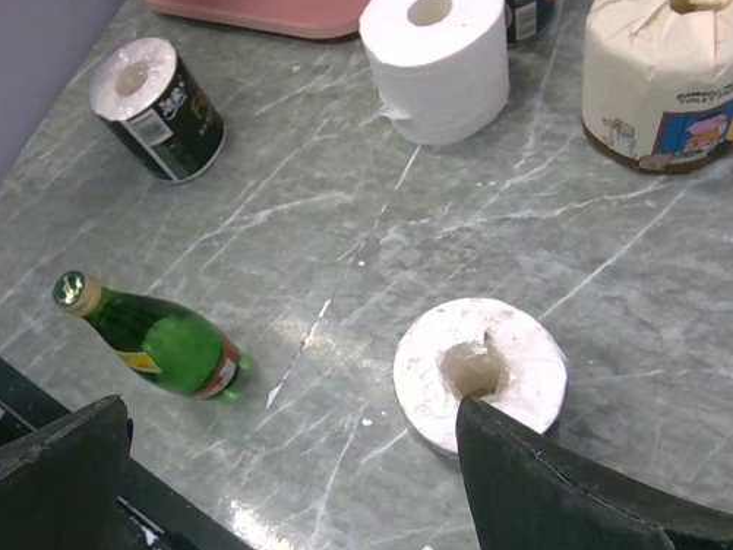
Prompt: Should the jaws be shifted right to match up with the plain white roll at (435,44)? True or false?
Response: True

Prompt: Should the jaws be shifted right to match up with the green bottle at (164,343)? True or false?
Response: False

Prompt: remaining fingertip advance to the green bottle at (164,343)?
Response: About 189 millimeters

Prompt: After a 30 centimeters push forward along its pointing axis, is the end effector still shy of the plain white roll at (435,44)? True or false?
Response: True

